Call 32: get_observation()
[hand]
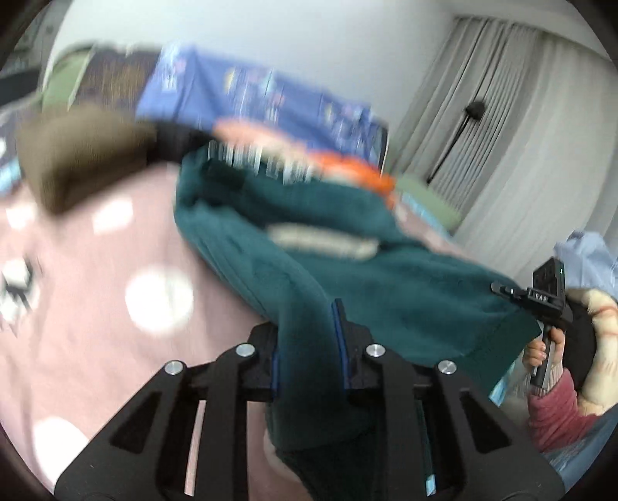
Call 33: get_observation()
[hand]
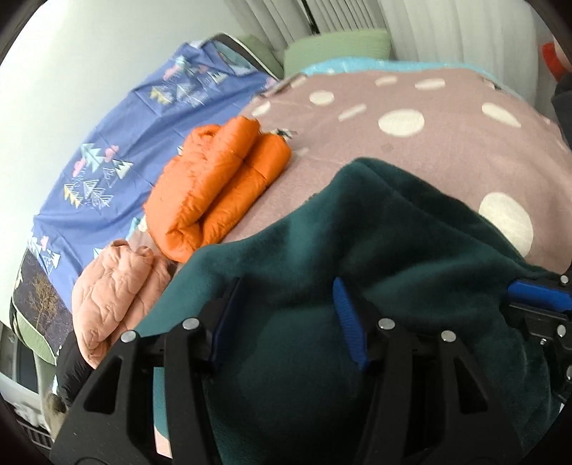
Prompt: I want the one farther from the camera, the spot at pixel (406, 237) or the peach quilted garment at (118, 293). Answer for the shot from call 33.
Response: the peach quilted garment at (118, 293)

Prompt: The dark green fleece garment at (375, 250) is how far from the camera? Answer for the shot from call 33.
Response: 0.117 m

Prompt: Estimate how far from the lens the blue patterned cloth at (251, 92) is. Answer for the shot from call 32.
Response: 0.986 m

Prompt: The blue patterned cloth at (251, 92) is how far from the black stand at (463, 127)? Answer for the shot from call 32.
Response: 1.330 m

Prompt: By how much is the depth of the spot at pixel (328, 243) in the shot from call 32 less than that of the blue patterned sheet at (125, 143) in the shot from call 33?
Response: 0.328 m

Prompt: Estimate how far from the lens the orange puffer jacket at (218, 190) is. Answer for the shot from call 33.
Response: 0.256 m

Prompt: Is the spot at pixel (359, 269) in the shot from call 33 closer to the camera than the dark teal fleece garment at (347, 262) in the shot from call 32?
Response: yes

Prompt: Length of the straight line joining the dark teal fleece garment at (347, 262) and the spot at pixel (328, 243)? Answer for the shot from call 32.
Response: 0.041 m

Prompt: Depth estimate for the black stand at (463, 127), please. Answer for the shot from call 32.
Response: 1.189 m

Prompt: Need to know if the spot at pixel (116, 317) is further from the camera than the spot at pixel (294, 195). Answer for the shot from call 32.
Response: no

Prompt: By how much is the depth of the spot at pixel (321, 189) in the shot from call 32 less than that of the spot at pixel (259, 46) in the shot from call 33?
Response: 0.523 m

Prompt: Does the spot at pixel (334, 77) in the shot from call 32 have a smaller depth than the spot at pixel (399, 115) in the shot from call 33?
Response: no

